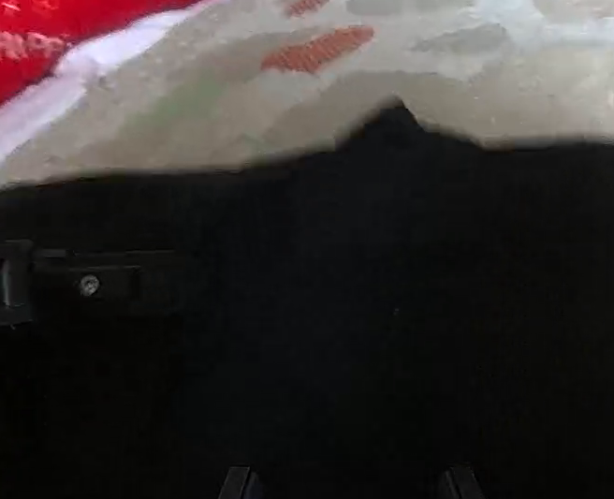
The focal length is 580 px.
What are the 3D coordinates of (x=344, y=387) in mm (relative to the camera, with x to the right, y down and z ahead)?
(10, 37, 152)

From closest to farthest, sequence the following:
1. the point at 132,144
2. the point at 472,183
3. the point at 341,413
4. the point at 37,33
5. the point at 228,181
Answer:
1. the point at 341,413
2. the point at 472,183
3. the point at 228,181
4. the point at 132,144
5. the point at 37,33

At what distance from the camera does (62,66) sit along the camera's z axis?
79.2cm

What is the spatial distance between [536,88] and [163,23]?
1.791 ft

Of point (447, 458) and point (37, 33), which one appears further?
point (37, 33)

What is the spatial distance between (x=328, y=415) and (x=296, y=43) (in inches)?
14.80

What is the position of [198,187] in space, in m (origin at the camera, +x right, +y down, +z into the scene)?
(-0.047, -0.028, 0.250)

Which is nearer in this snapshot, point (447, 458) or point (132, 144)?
point (447, 458)

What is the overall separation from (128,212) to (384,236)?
127 millimetres

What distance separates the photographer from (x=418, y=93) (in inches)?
12.12

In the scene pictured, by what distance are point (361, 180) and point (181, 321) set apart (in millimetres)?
81

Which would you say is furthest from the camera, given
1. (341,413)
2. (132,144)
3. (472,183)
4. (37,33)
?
(37,33)

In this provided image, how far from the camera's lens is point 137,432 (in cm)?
16.9

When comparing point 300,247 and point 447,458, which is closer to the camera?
point 447,458

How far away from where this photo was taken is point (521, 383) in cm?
12.9

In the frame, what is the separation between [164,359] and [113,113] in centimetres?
36.0

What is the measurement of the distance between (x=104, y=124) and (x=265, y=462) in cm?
39.1

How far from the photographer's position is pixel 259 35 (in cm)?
50.7

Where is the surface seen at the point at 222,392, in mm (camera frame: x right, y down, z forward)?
(-26, 42, 168)

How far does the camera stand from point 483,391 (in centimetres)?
13.2

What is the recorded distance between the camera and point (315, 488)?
5.36 inches

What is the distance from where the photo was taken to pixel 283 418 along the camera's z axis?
0.505 feet

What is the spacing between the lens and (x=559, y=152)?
168mm
